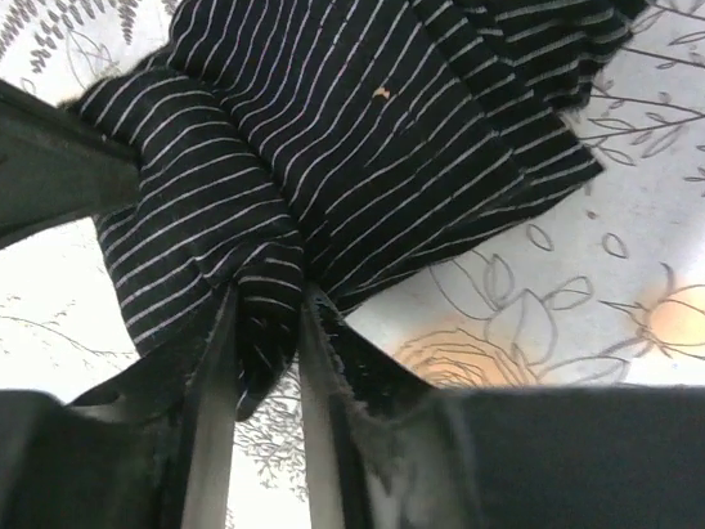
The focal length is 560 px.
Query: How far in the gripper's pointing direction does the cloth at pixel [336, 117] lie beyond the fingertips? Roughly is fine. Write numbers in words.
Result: Three centimetres
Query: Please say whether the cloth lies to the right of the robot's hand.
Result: Yes
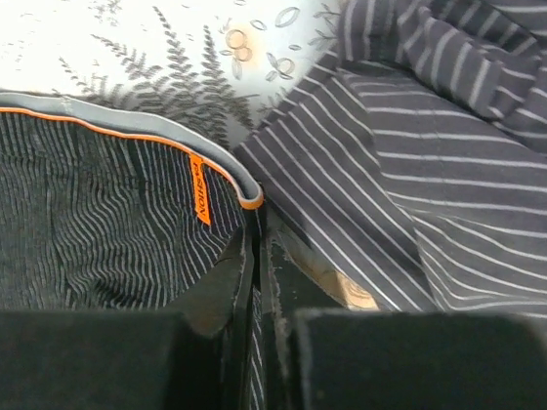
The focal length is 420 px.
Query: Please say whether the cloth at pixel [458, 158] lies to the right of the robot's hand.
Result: Yes
